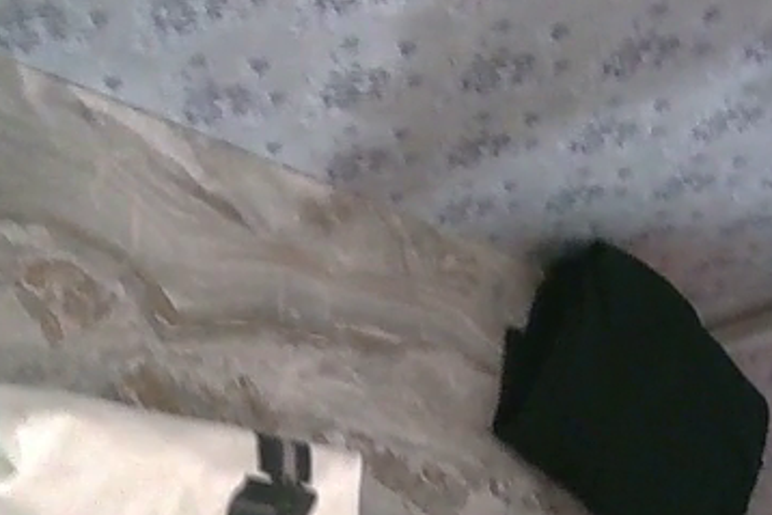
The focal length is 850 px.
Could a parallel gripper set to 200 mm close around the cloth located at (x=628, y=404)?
No
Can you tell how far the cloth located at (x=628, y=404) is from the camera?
That's 72.1 cm.
